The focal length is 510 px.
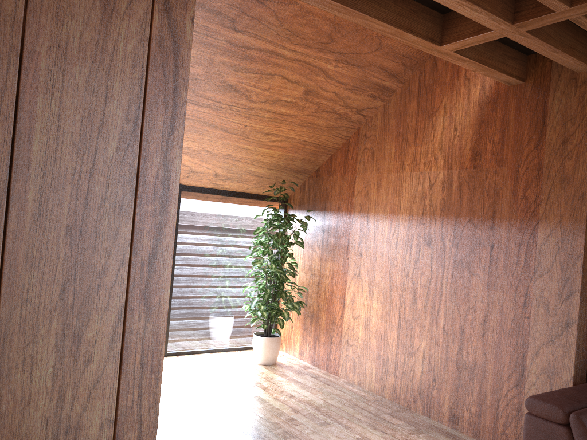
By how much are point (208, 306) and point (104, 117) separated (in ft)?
12.1

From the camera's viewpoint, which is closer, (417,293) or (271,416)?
(271,416)

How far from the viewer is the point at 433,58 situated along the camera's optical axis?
381 centimetres

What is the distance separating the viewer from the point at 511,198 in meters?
3.21

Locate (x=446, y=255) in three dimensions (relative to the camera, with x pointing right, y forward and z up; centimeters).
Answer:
(102, 358, -23)

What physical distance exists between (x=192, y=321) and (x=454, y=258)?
2.49 metres

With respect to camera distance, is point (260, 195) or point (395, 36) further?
point (260, 195)

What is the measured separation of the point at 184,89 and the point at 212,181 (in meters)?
3.27

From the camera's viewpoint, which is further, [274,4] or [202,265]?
[202,265]

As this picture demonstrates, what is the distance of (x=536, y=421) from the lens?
7.86 feet

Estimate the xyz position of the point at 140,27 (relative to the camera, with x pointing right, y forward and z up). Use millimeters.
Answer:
(-427, 1347, 519)

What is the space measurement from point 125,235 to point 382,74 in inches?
117

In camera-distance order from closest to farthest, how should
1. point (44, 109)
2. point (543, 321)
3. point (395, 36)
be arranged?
point (44, 109) → point (395, 36) → point (543, 321)

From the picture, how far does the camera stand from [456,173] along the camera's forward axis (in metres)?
3.56

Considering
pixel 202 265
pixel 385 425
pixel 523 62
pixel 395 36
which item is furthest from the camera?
pixel 202 265

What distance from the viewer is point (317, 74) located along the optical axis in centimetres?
371

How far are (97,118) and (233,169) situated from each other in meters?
3.28

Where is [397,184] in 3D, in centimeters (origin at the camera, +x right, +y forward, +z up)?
(76, 401, 31)

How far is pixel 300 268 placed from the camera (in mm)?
4988

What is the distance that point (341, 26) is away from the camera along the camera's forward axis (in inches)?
132

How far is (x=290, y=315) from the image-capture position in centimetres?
505

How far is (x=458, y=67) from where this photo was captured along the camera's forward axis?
3.61 m

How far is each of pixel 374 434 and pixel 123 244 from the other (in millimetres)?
2452
